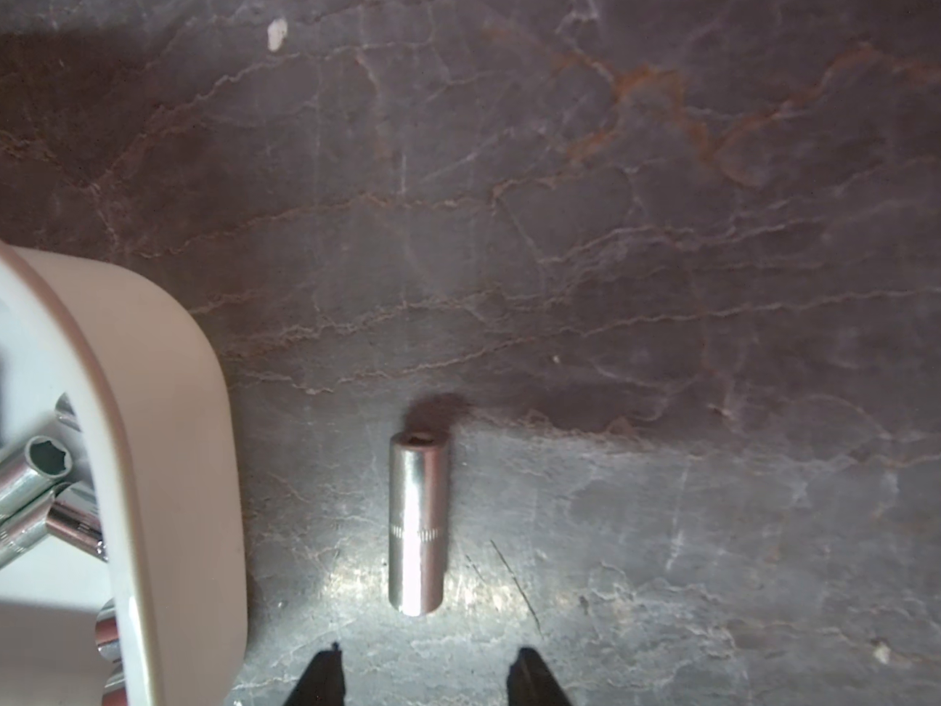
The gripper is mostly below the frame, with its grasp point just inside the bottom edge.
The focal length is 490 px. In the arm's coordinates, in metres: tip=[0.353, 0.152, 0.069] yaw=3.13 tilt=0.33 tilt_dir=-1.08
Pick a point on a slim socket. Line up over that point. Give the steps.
Slim socket: pixel (416, 521)
Going straight down, the gripper lands at: (449, 558)
Gap right in the picture ≈ -0.009 m
Gap up in the picture ≈ 0.012 m
Picture right, in the arm's axes = (cos(yaw), sin(yaw)) = (cos(3.13), sin(3.13)) = (-1.000, 0.012)
Picture up, in the arm's axes = (-sin(yaw), cos(yaw)) = (-0.012, -1.000)
Move = gap right · picture right + gap up · picture up = -0.009 · (-1.000, 0.012) + 0.012 · (-0.012, -1.000) = (0.009, -0.012) m
New position = tip + move = (0.353, 0.152) + (0.009, -0.012) = (0.362, 0.140) m
Distance to move = √(0.009² + (-0.012)²) = 0.015 m
Lined up before the move (within 0.02 m)? 0.015 < 0.02, so yes
